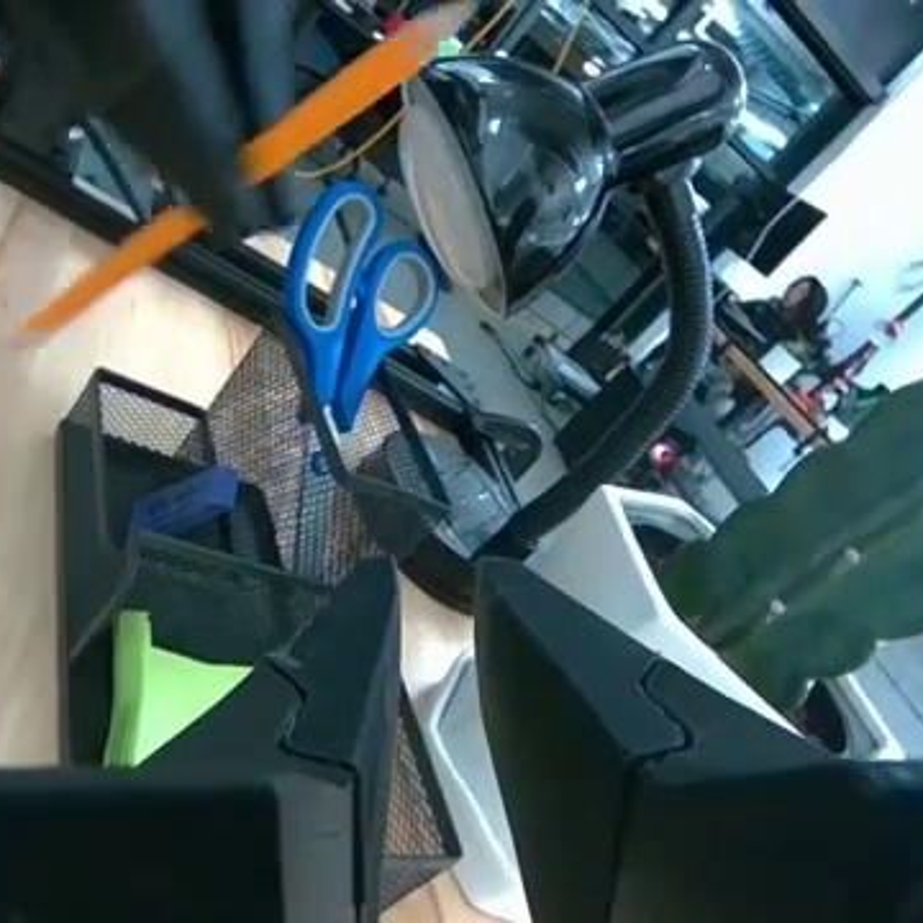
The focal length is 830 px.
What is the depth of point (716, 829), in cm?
5.1
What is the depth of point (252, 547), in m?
0.319
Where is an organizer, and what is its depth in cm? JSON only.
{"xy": [339, 503], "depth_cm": 30.6}
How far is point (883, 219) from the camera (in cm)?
442.1
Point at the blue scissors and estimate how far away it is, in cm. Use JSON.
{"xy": [344, 342], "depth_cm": 35.2}
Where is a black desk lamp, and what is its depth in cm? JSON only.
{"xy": [521, 142], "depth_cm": 37.7}
